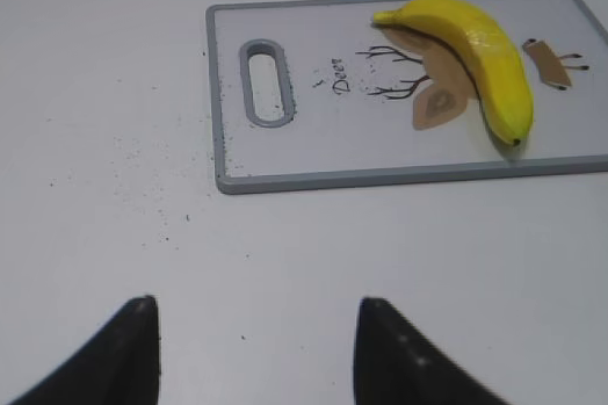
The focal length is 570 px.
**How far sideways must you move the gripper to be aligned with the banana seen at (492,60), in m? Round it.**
I'd say 0.19m right.

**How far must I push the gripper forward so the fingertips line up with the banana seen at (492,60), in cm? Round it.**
About 35cm along the axis.

